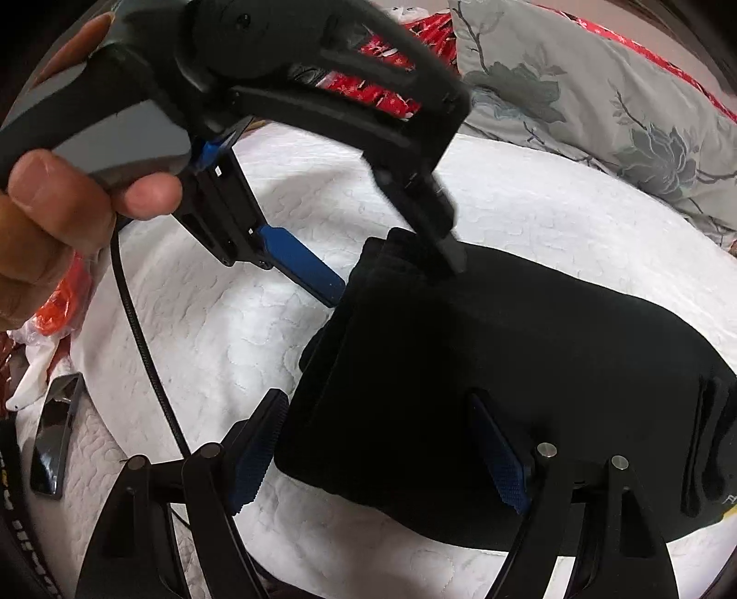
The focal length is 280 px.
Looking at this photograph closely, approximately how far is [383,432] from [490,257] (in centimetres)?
10.8

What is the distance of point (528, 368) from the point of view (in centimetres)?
12.1

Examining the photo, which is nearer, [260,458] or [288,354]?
[260,458]

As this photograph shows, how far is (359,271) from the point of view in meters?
0.15

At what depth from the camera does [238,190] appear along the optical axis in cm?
10.4

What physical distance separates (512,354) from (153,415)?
22.0cm

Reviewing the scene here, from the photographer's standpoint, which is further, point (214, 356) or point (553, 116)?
point (553, 116)

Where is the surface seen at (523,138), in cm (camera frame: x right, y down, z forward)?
(21.8, -26.2, 31.7)

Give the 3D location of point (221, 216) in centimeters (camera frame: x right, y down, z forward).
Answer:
(-7.0, -4.6, 11.0)

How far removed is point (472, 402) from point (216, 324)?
15.2 cm

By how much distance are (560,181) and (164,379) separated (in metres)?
0.41

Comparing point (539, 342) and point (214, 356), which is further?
point (214, 356)

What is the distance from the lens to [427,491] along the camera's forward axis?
0.10 m

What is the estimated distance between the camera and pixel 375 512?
0.339ft

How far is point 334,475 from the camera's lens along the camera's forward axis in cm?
10.6

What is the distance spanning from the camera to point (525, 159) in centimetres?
27.9

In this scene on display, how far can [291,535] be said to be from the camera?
10.0 cm

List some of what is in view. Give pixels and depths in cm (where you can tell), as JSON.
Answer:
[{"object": "white quilted bed", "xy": [240, 332], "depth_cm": 15.4}, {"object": "grey flowered pillow", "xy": [599, 92]}, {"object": "black cable", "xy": [138, 332]}]
